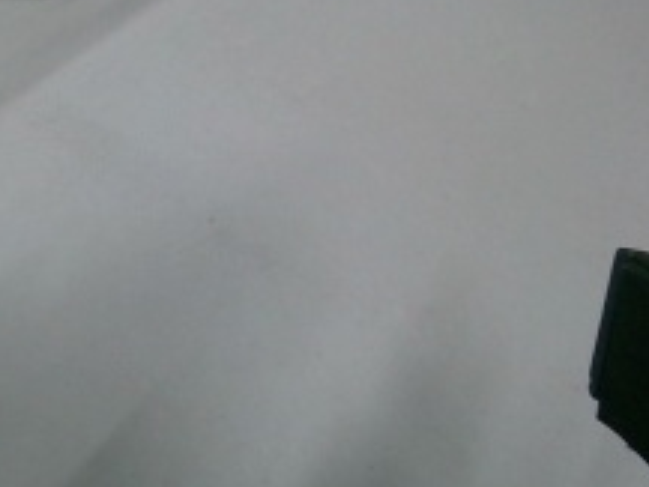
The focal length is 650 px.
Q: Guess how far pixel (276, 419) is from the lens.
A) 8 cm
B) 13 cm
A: B) 13 cm
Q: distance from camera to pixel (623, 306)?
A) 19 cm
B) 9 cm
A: B) 9 cm
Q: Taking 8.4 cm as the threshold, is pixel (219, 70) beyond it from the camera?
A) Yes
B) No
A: A) Yes
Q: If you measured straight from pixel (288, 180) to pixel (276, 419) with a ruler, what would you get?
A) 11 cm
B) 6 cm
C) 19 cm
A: B) 6 cm
